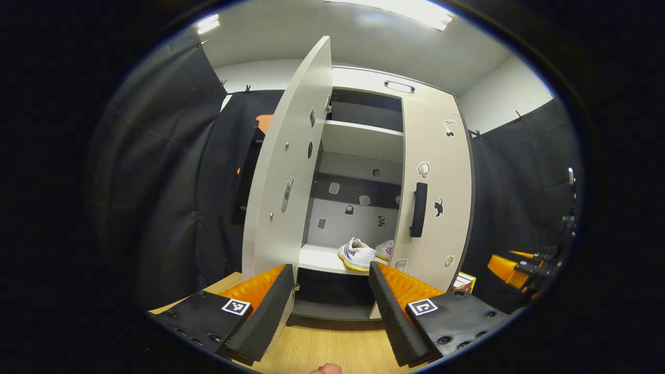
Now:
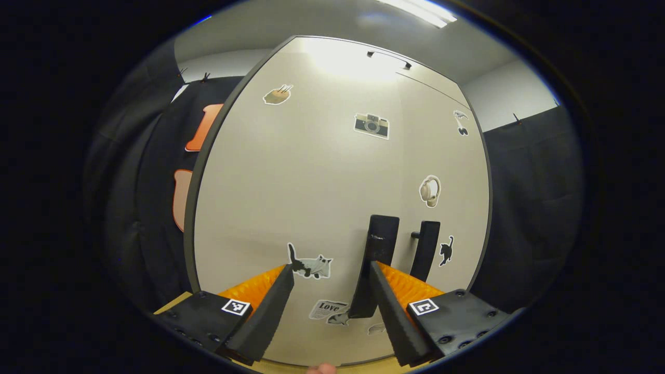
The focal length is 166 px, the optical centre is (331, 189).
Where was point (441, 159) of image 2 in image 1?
[431, 153]
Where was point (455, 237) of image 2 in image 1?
[442, 197]
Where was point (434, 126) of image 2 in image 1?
[427, 134]
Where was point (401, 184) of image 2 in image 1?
[406, 166]
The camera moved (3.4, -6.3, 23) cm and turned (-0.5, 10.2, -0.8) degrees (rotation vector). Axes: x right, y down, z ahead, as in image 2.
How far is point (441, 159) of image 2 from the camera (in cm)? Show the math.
In image 1: (431, 153)
Lens distortion: too large to triangulate
Depth by eye ≈ 22.8 cm
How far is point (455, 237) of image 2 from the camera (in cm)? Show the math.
In image 1: (442, 197)
Lens distortion: too large to triangulate
Depth by eye ≈ 20.4 cm
